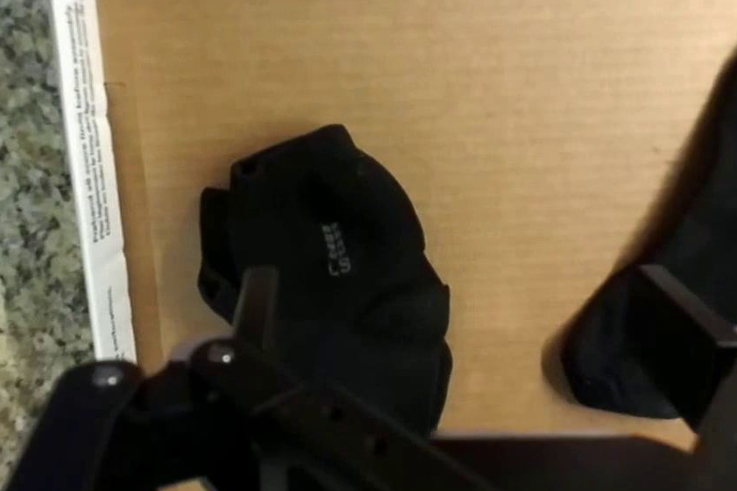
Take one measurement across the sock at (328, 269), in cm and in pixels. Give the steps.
Physical size ~ 14.2 cm
Edge pixels: (231, 171), (445, 388)
Apparent size = sqrt((445 - 231)**2 + (388 - 171)**2) = 305 px
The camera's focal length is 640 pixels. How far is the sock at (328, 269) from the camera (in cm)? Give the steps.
Depth = focal length * physical size / apparent size = 640 * 14.2 / 305 = 29.8 cm
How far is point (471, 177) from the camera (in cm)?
29.8
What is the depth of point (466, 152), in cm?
29.6
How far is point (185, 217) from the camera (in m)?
0.293
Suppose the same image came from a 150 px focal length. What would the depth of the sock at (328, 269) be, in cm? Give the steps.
Depth = focal length * physical size / apparent size = 150 * 14.2 / 305 = 7.0 cm
